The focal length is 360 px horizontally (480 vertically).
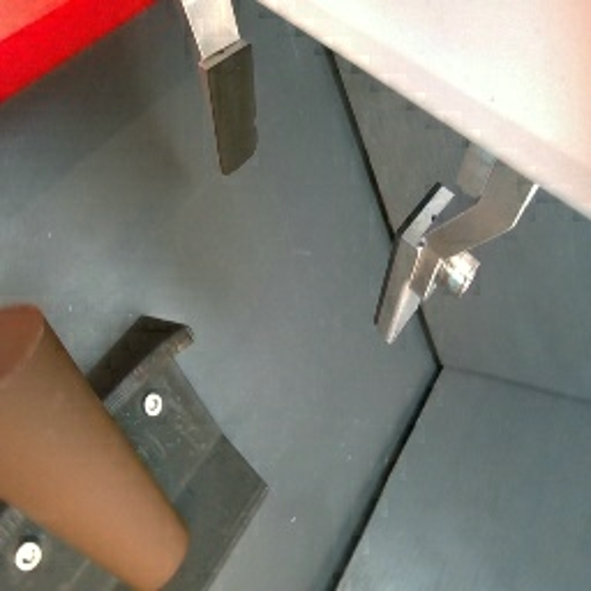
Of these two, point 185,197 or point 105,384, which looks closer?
point 105,384

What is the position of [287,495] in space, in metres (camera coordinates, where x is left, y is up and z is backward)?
(0.001, -0.115, -0.274)

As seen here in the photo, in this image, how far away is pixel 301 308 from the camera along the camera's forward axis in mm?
281

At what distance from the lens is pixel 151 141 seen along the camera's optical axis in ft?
0.703

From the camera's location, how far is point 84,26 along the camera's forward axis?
17.5 cm

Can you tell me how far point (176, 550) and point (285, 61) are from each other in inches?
10.03

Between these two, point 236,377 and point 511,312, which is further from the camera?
point 511,312

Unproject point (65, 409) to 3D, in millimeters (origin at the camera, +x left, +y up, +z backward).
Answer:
(65, -25, -104)

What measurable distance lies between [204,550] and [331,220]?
0.201 m

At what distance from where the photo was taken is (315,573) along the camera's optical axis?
0.292 m

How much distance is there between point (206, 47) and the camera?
0.493ft

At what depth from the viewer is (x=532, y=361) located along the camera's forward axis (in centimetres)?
36.3

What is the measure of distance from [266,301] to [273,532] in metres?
0.129

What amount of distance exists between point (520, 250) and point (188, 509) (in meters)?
0.319

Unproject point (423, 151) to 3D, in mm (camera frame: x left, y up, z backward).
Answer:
(-115, 92, -306)

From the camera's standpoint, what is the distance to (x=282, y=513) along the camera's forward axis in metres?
0.272

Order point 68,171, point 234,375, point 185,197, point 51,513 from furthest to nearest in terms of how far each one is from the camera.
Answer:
point 234,375 > point 185,197 > point 68,171 > point 51,513

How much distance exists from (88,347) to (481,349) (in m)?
0.351

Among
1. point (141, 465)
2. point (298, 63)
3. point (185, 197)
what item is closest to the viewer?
point (141, 465)

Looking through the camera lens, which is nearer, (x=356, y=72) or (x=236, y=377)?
(x=236, y=377)

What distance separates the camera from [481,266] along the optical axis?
0.336 metres

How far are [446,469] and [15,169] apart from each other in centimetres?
36.7

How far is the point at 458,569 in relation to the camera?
30.2 centimetres
